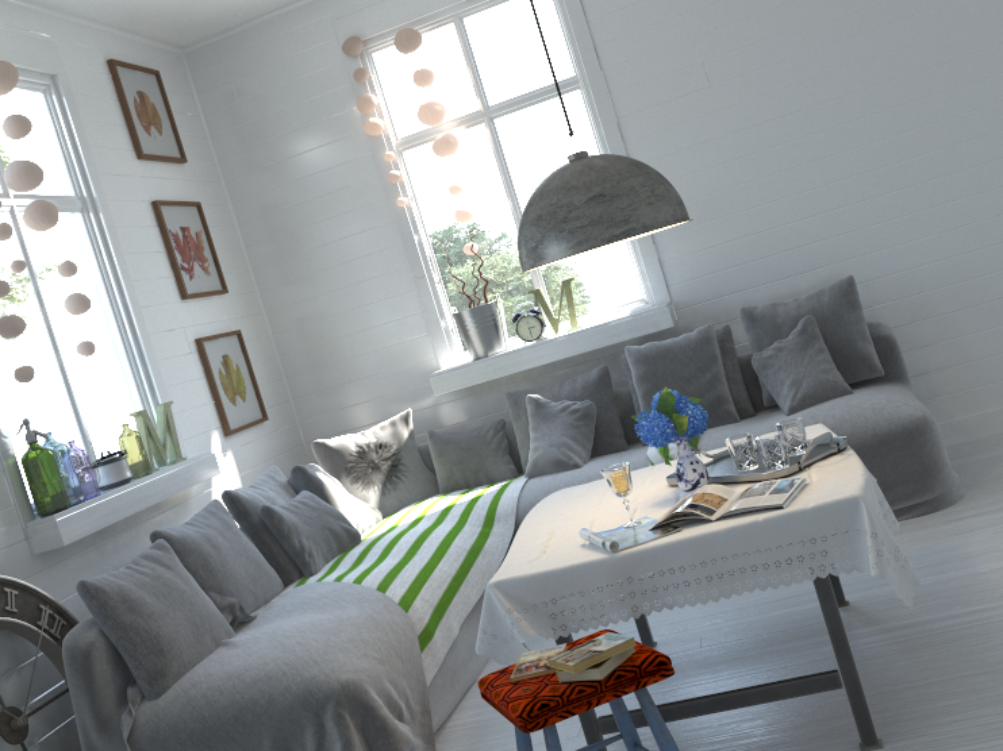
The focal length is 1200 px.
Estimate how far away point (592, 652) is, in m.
3.026
